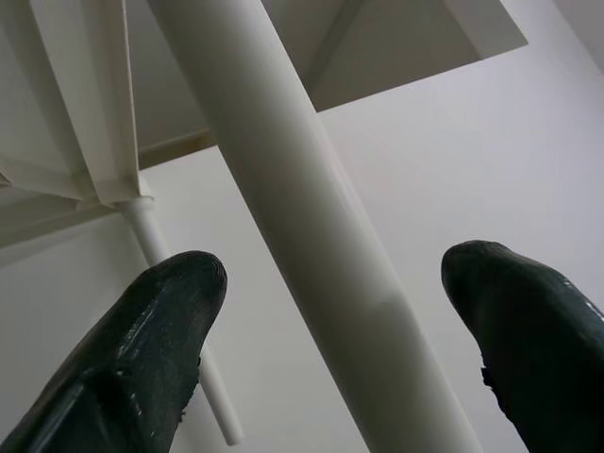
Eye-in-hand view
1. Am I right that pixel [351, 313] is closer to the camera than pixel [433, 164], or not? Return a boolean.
True
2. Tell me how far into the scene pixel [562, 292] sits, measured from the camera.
About 6.7 cm
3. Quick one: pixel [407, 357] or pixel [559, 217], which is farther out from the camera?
Pixel [559, 217]
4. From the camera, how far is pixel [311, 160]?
About 8.7 cm
